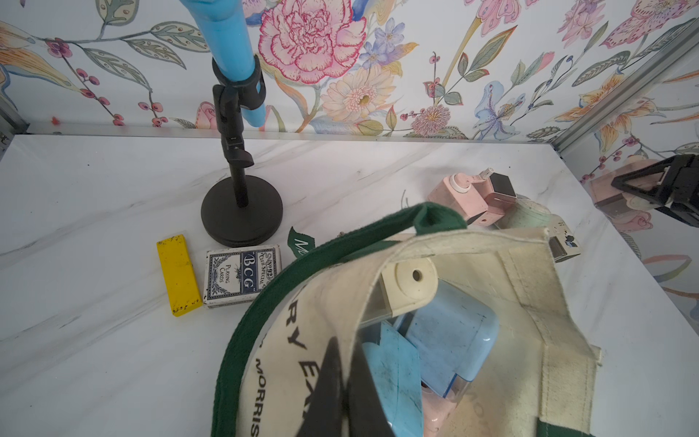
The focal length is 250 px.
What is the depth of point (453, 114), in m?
0.542
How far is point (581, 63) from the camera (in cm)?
50.6
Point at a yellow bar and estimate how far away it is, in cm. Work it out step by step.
Position in the image: (178, 272)
Edges: (168, 238), (188, 311)
Span in pixels = √((188 - 168)² + (311 - 238)²) = 76 px
Actual span ≈ 9.2 cm
Depth = focal length · actual span / span in pixels = 250 · 9.2 / 76 = 30.3 cm
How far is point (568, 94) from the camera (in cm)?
57.3
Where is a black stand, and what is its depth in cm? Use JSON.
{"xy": [241, 205], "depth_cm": 34.5}
